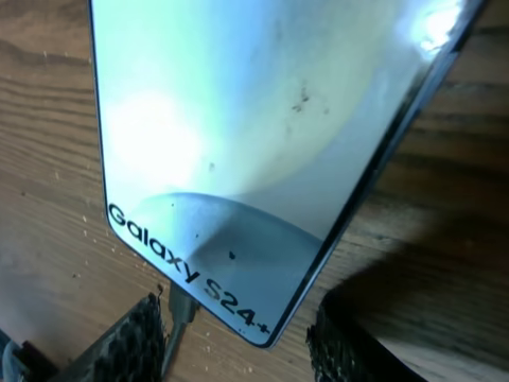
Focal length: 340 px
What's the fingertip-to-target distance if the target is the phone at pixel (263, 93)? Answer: About 6.1 cm from the phone at pixel (263, 93).
